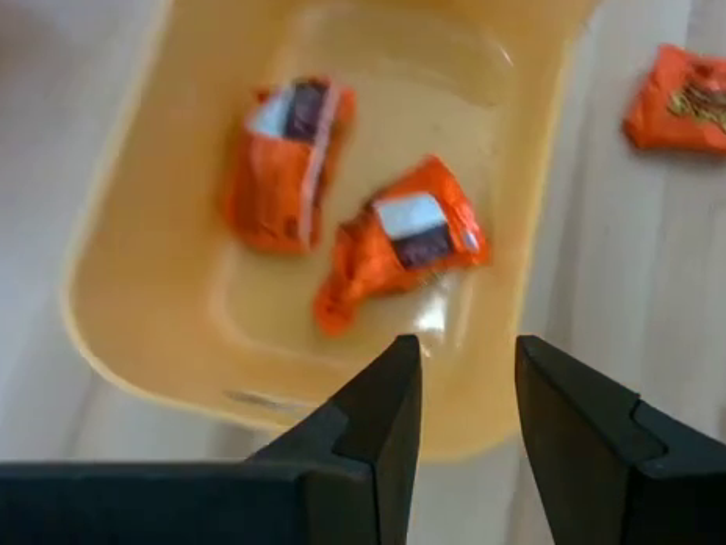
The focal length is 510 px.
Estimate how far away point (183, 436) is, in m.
0.21
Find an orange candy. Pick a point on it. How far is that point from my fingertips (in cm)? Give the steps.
Where the fingertips would meet: at (470, 356), depth ~ 11.0 cm
Orange candy: at (706, 97), depth ~ 24.3 cm
Ahead = object depth - fingertip depth = 24.3 - 11.0 = 13.3 cm
Right of the fingertips ~ 12.6 cm
Down from the fingertips ~ -10.1 cm
Straight-line distance = sqrt(ahead**2 + right**2 + down**2) = sqrt(13.3**2 + 12.6**2 + (-10.1)**2) = 20.9 cm
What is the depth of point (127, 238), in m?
0.16
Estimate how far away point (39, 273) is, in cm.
21.7
